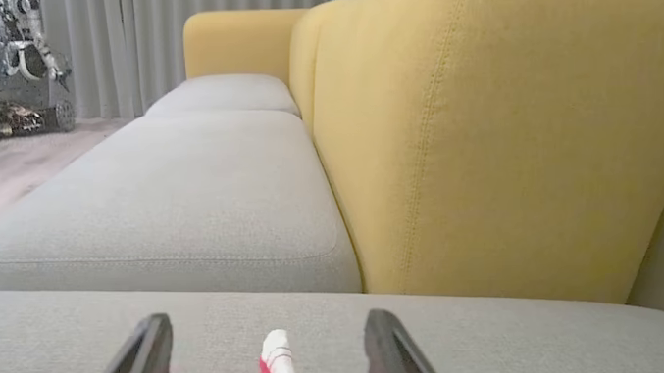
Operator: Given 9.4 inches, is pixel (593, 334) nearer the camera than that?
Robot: No
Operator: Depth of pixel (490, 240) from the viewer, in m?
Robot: About 0.567 meters from the camera.
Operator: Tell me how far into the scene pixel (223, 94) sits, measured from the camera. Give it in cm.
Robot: The camera is 199.2 centimeters from pixel (223, 94).
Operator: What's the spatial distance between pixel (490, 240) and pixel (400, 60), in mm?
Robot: The distance is about 226 millimeters.
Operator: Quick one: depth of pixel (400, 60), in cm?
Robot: About 59.6 centimeters from the camera.
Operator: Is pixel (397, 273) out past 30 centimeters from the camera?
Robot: Yes
